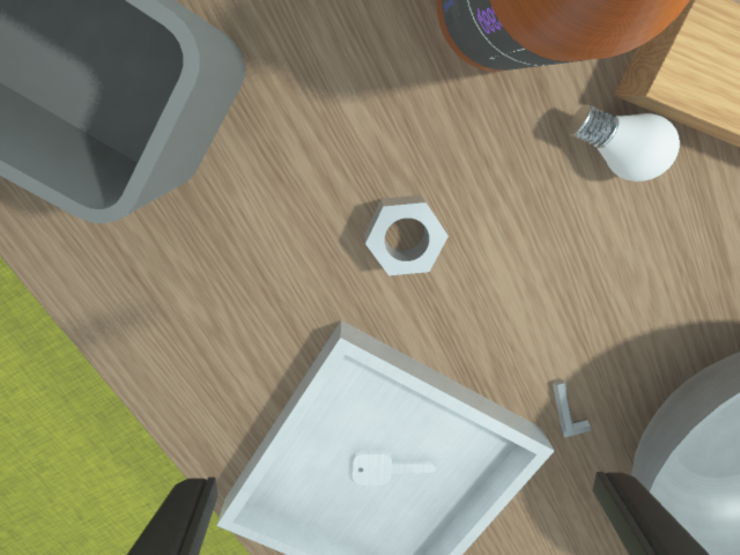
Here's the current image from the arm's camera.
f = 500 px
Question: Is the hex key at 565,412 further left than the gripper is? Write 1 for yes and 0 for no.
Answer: 0

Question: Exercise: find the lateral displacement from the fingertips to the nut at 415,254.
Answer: 0.023 metres to the right

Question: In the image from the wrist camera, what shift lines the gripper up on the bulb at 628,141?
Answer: 0.124 metres to the right, 0.044 metres up

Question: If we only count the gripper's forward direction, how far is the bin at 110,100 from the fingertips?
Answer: 0.198 metres

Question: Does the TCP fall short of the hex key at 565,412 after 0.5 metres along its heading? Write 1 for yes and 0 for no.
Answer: 0

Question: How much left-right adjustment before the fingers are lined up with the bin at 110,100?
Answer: 0.134 metres to the left

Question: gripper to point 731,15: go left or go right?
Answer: Right

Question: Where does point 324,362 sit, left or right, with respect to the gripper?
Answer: Left

